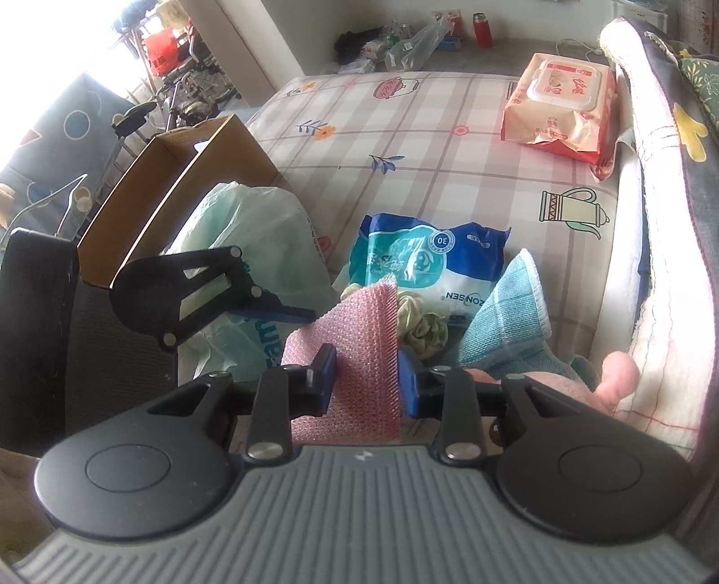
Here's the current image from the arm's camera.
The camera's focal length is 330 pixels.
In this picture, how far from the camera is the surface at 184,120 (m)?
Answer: The surface at 184,120 appears at a camera distance of 1.940 metres.
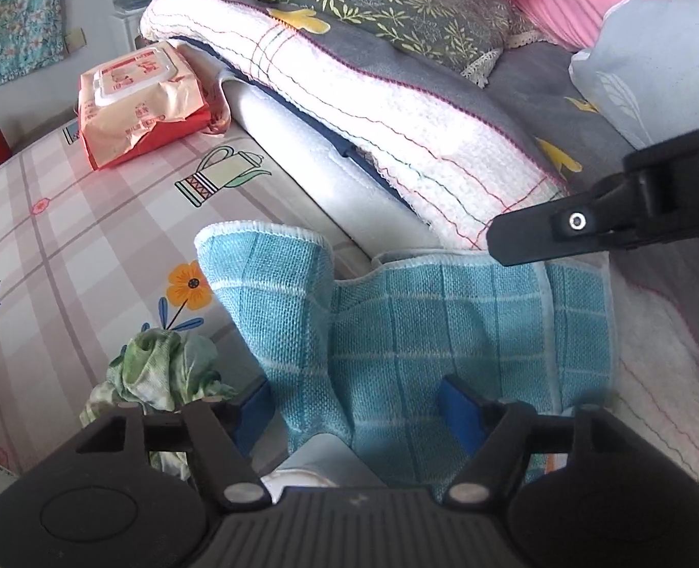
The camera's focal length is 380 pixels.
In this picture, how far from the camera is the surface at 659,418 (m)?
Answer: The surface at 659,418 appears at a camera distance of 0.139 metres.
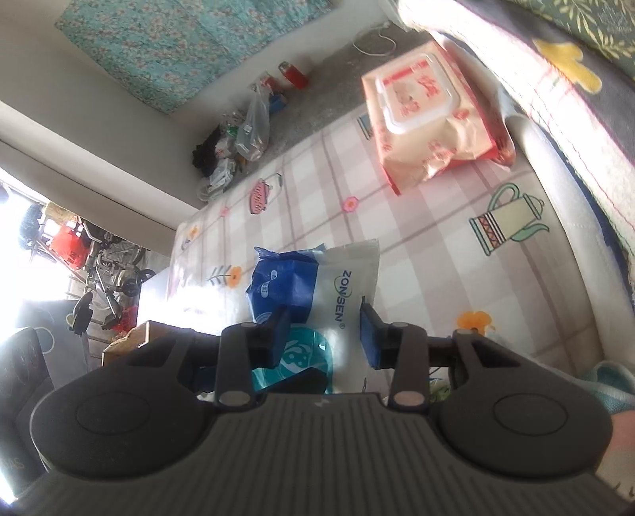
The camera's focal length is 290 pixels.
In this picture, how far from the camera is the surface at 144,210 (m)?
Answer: The surface at 144,210 appears at a camera distance of 1.552 metres.
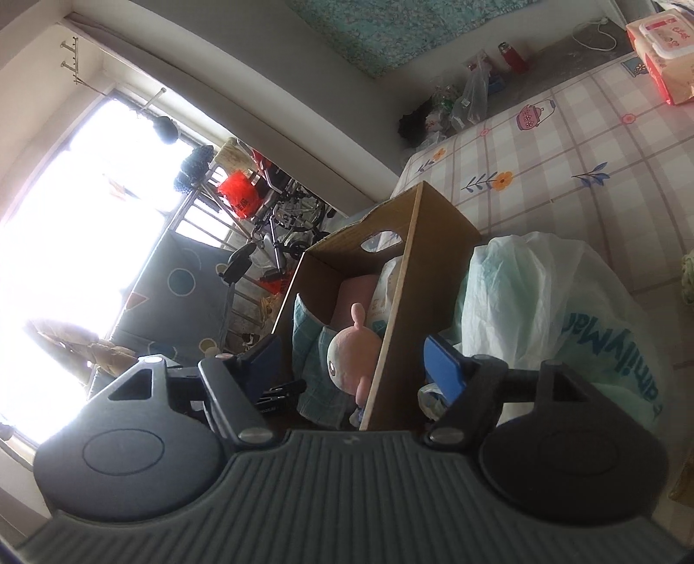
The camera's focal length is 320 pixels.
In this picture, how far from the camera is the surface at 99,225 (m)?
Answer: The surface at 99,225 appears at a camera distance of 2.001 metres.
